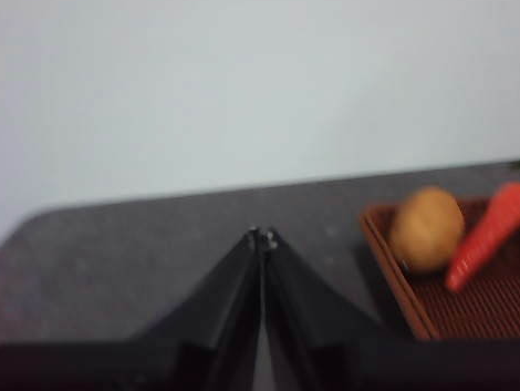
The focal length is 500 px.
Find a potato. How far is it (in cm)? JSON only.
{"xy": [428, 225], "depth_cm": 46.9}
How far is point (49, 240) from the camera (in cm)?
68.7
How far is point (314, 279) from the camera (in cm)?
10.1
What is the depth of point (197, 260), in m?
0.594
